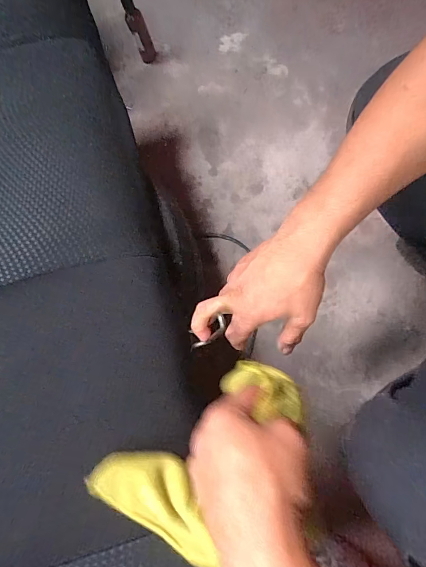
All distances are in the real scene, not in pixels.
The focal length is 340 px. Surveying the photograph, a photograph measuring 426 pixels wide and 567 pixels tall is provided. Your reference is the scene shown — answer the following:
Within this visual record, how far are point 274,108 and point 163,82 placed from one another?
25.3cm

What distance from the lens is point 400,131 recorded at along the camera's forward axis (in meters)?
0.259

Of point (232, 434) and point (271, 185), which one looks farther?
point (271, 185)

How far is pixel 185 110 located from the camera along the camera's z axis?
720 mm

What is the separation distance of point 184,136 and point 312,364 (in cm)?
52.9

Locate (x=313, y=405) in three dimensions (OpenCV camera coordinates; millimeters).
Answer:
(170, 204, 576)

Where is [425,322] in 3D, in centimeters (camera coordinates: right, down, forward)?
(35.5, 6.5, 56.8)

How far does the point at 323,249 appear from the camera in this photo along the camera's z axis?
0.978 feet

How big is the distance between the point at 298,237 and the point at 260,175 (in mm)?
407

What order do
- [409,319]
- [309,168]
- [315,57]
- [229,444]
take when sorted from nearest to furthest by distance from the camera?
1. [229,444]
2. [409,319]
3. [309,168]
4. [315,57]

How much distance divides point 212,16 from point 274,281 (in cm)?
79.9

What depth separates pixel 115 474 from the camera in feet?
0.995

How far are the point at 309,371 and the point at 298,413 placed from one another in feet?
1.048

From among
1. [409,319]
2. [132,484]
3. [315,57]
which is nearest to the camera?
[132,484]

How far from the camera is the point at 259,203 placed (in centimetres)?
66.3

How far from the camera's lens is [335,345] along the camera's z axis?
1.965 ft

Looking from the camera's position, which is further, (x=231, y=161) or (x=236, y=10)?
(x=236, y=10)

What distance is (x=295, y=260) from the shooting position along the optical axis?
0.309 m

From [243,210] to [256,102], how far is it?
243mm

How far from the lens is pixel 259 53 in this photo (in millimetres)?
729

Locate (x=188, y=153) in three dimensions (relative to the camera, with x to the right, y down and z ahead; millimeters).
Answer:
(-52, -275, 700)

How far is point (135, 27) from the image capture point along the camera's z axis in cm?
68.5

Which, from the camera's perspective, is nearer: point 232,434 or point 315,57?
point 232,434
